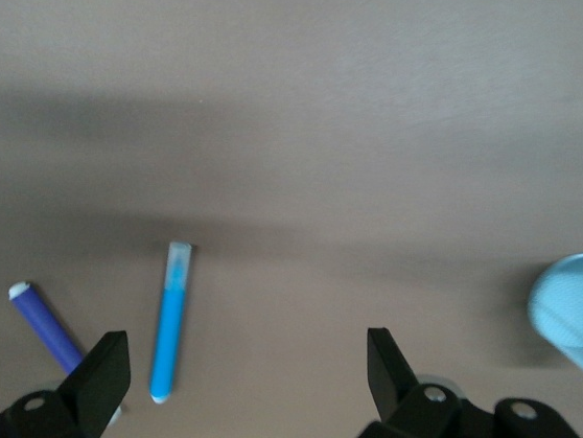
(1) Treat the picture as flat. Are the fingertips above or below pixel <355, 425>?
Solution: In the picture, the fingertips are above pixel <355, 425>.
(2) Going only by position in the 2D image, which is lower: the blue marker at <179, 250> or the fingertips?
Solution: The fingertips are lower in the 2D image.
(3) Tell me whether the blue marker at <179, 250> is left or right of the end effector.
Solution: Left.
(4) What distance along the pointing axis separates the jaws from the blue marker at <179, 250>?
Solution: The blue marker at <179, 250> is 13.8 centimetres ahead.
